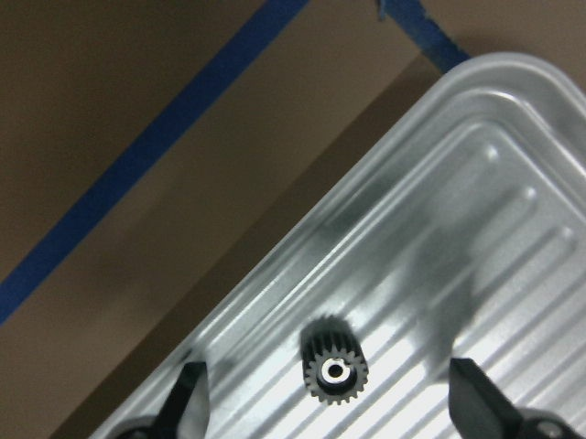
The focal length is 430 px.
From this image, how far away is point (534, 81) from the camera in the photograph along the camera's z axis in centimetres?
12.8

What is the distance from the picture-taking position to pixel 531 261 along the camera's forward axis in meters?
0.14

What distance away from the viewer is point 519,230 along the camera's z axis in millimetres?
143

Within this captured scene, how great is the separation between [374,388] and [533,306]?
0.06 m

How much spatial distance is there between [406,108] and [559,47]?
0.05 meters

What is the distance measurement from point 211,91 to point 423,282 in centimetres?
9.5

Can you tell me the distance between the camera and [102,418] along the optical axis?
154 mm

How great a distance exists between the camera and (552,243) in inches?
5.66

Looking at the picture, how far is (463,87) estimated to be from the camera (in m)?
0.13

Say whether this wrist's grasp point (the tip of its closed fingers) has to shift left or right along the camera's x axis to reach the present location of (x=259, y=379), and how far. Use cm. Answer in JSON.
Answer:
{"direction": "left", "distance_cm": 2.4}

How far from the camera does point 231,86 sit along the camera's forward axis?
0.14 meters

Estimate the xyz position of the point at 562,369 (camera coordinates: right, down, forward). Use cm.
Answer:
(9.5, 5.3, 15.0)

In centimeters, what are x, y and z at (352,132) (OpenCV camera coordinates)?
(1.9, -2.9, 14.0)

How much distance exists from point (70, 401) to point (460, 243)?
0.15 meters

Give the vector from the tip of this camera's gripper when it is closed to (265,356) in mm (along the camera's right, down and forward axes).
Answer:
(-22, -10, -11)

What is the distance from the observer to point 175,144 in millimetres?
141

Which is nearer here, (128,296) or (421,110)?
(421,110)

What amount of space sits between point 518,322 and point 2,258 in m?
0.18

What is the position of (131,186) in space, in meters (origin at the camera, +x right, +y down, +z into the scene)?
(-0.055, -0.011, 0.142)

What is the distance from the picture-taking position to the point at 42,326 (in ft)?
0.49

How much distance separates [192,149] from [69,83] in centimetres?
4.5

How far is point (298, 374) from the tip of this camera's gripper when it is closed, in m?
0.01
